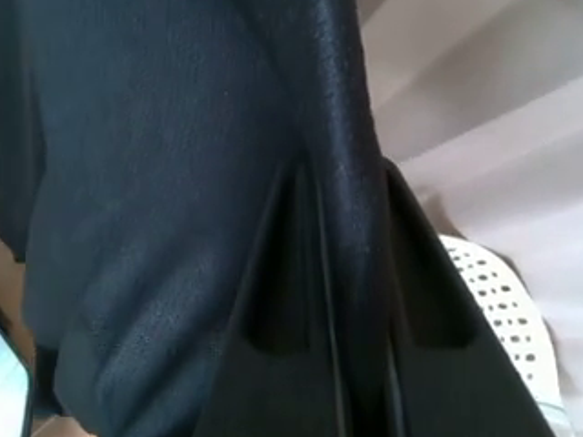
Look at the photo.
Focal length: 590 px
If I drew a straight line from point 540,263 to point 0,423, how long would it be?
(A) 1276mm (B) 869mm
(B)
Relative to the camera, is point 529,55 nearer than point 412,60?
(A) No (B) Yes
(B)
How far back from the lens is point 0,423?
(A) 493mm (B) 846mm
(B)
Is it point 563,121 or point 540,263 that's closer to the camera?
(A) point 540,263 (B) point 563,121
(B)
How far off is point 523,10 from whoever took this picture?
(A) 453mm (B) 722mm
(B)
In this picture, how far from the camera is point 438,10?
(A) 495mm (B) 783mm
(B)
